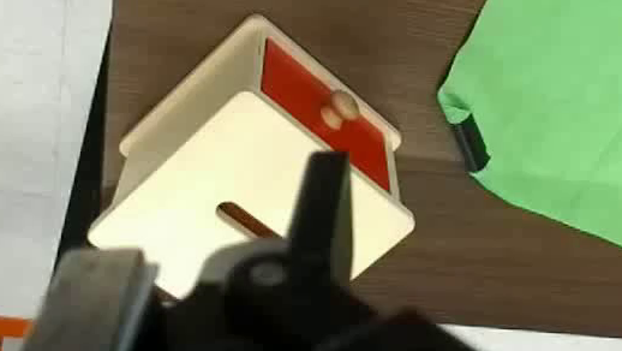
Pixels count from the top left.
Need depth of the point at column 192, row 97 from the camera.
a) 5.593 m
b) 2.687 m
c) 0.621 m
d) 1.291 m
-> c
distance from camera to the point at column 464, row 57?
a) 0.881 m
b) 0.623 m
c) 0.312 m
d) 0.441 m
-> b
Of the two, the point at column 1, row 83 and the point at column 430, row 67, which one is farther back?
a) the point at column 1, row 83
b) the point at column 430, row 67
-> a
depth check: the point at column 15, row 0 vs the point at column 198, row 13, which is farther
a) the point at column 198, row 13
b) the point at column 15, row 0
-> b
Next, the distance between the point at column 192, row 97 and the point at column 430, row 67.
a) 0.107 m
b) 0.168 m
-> b
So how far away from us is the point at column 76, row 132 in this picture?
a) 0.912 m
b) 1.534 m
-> b
